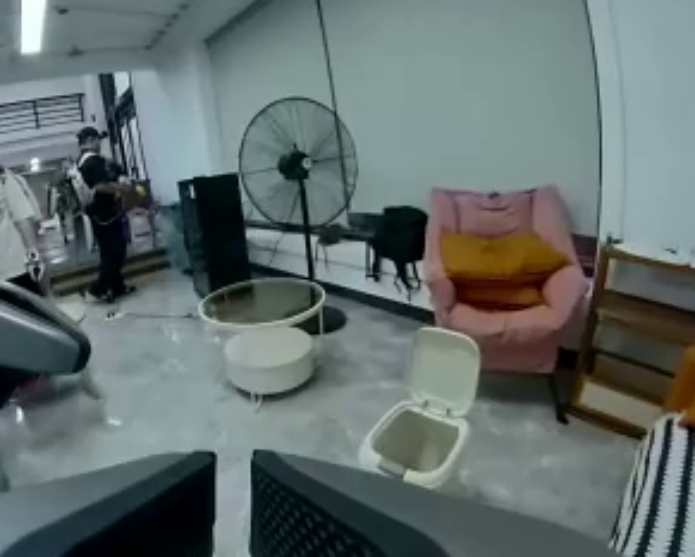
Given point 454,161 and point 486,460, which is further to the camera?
point 454,161

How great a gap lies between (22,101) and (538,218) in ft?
27.827

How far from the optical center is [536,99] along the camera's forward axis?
1786 millimetres

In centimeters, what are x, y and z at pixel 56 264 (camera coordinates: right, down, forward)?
(-347.5, -17.4, 337.0)

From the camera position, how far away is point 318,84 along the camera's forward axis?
2.713m

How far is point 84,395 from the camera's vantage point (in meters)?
1.570

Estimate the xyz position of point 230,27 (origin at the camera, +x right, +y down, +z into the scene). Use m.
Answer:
(-1.059, -2.637, 3.134)

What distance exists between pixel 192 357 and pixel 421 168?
1.916m

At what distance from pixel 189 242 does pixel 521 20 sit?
2.834 m

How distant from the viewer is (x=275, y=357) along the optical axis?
1.670m

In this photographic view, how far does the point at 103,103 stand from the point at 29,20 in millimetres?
4666

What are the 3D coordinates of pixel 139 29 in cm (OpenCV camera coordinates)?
(-220.5, -295.1, 315.0)

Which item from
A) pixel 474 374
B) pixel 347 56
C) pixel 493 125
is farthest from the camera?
pixel 347 56

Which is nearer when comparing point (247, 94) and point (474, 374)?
point (474, 374)

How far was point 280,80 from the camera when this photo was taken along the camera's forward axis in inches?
116.15

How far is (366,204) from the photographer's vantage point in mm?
2796

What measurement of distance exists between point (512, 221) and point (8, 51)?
15.525ft

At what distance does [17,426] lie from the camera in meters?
1.230

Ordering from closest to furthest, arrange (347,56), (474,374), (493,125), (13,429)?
1. (474,374)
2. (13,429)
3. (493,125)
4. (347,56)

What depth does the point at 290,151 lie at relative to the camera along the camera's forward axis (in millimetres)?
2087

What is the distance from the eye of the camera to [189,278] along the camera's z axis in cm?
357.7

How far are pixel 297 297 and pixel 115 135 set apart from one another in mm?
6092

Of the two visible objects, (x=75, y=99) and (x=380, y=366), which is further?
(x=75, y=99)
